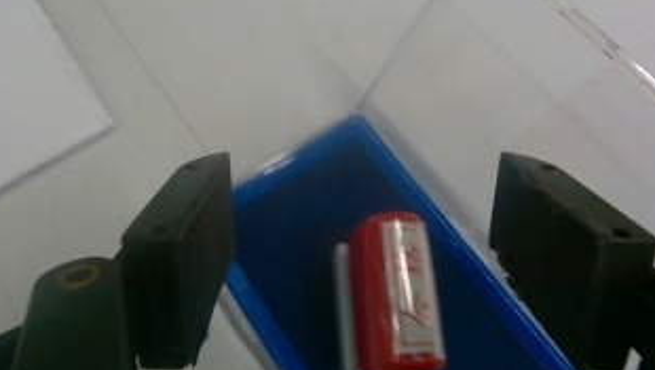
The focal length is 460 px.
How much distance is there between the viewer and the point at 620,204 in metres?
0.207

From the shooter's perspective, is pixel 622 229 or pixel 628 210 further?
pixel 628 210

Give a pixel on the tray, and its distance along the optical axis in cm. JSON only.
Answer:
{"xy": [320, 214], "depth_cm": 17.7}

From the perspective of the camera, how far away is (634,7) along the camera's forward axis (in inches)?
10.03

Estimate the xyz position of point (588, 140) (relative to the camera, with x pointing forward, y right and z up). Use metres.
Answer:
(0.218, 0.124, 0.021)

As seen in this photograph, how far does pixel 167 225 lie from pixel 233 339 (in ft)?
0.366

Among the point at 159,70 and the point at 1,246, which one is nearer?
the point at 1,246

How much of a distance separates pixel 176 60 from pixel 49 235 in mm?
95

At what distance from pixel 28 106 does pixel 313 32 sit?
13.5cm

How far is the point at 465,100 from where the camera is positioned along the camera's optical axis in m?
0.220

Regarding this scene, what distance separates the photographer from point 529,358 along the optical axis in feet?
0.539

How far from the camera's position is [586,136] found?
0.718ft

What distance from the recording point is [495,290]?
169mm

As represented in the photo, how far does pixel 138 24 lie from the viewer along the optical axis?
0.221 meters

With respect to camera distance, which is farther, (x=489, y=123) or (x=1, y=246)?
(x=489, y=123)

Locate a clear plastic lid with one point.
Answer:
[550, 106]

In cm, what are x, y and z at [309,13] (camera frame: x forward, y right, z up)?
(23.2, -0.9, 8.8)

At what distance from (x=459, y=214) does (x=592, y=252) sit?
12.7 centimetres

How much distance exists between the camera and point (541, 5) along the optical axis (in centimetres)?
24.9
